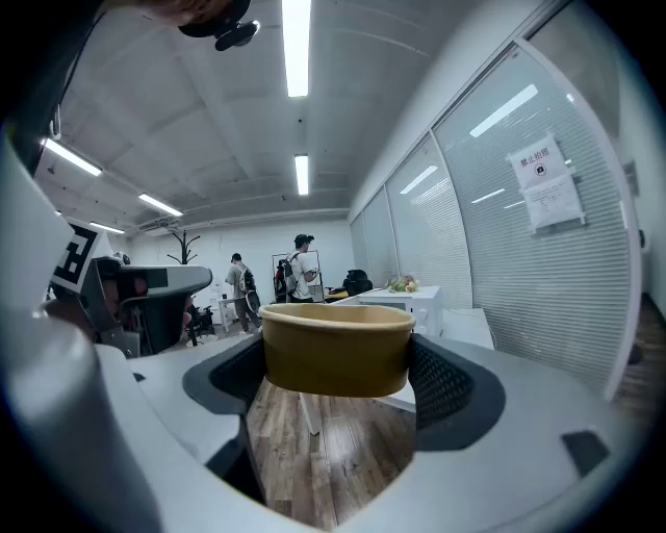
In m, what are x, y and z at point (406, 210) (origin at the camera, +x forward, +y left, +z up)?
(1.953, -0.978, 0.708)

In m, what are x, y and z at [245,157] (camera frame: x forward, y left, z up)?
(3.074, 2.136, 2.545)

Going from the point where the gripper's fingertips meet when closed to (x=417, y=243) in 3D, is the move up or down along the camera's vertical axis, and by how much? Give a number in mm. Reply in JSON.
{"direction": "up", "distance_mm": 307}

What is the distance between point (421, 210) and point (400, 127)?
120.0 cm

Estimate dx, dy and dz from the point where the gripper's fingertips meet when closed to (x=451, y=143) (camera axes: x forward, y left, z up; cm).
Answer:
(90.6, -106.7, 113.9)

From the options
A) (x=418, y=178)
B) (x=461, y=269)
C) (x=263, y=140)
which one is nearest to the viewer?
(x=461, y=269)

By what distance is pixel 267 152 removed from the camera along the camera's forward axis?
10.284 ft

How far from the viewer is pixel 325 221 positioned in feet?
16.440

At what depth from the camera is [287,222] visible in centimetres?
487.8

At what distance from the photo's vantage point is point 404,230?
207.3 cm

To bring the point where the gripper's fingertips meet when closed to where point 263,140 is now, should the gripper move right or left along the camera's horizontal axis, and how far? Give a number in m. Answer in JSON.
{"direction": "left", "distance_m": 1.510}

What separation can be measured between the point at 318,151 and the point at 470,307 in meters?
4.037

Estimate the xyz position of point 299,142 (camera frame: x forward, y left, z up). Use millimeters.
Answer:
(2917, 760, 2667)

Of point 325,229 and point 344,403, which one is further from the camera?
point 325,229

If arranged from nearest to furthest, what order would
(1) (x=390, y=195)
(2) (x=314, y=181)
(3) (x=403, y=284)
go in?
1. (3) (x=403, y=284)
2. (1) (x=390, y=195)
3. (2) (x=314, y=181)

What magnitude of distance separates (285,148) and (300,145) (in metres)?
0.373

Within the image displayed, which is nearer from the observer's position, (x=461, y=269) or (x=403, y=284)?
(x=403, y=284)

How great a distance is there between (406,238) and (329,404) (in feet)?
7.244

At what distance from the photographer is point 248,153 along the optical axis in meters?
3.030

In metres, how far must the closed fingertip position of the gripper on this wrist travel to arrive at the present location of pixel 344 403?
1.812

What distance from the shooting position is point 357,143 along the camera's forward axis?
300.1 cm

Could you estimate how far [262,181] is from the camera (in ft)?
13.774

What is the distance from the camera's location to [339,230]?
5026 millimetres

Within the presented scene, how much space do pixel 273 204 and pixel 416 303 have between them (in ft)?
16.324

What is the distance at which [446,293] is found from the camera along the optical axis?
1.421 m

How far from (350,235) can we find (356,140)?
2.791 meters

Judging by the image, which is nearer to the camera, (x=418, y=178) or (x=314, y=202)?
(x=418, y=178)
